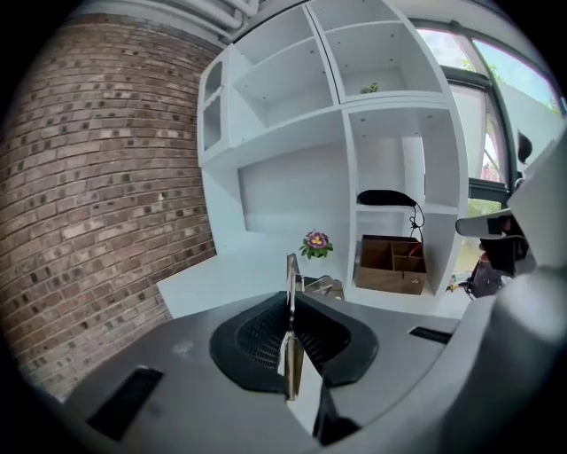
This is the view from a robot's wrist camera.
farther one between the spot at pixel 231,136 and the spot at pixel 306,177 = The spot at pixel 306,177
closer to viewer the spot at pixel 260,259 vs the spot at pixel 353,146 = The spot at pixel 353,146
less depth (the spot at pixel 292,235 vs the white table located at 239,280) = The white table located at 239,280
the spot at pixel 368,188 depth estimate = 529 mm
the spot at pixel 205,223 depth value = 772 mm
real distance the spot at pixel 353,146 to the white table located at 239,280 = 545 mm
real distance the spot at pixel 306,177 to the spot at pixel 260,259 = 465 mm
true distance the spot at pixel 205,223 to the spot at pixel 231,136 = 555 mm
